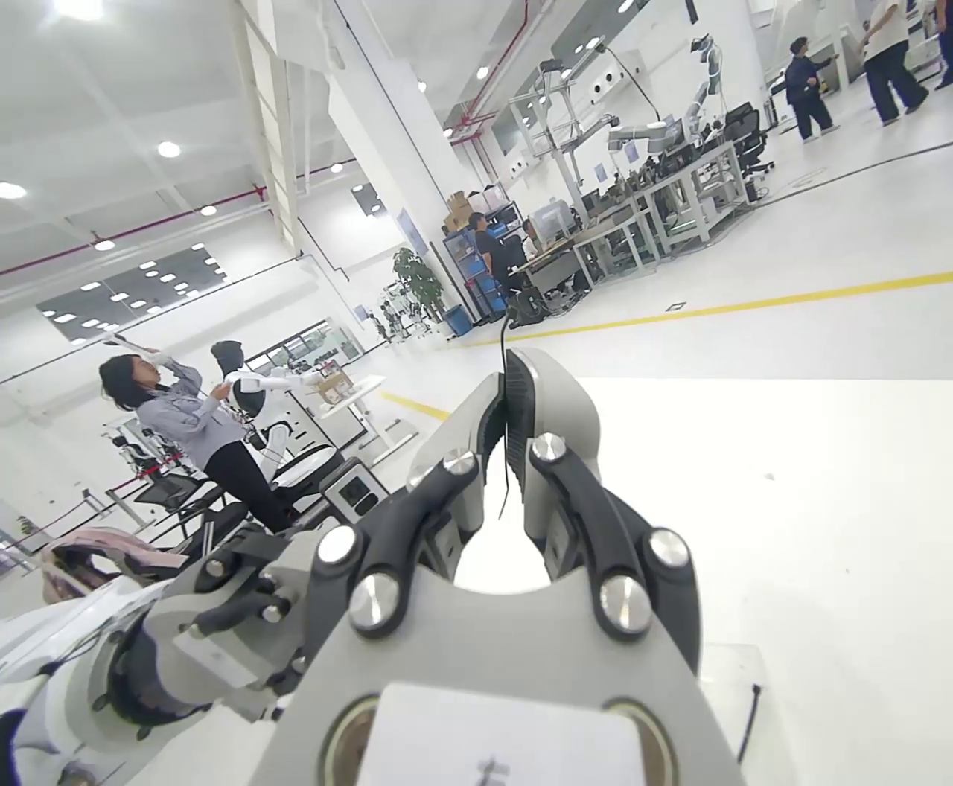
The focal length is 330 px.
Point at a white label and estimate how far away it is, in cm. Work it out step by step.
Pixel: (428, 735)
Opposite edges: (371, 734), (637, 734)
Size in pixels = 637 - 371 = 266 px
Physical size: about 3.6 cm
Depth = focal length * physical size / size in pixels = 330 * 3.6 / 266 = 4.5 cm
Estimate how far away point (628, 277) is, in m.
3.949
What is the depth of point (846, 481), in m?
0.311
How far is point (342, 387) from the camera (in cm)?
292.3
